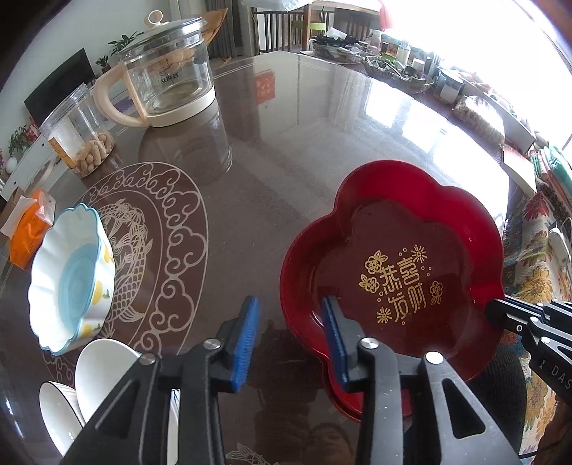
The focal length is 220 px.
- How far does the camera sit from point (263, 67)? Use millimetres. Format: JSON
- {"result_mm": 403}
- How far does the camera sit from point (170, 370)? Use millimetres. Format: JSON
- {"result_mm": 64}
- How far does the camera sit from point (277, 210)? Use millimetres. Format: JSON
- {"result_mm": 220}
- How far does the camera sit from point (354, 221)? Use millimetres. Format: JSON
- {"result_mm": 162}
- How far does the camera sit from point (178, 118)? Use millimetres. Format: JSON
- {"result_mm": 294}
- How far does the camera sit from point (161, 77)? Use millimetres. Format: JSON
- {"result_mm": 223}
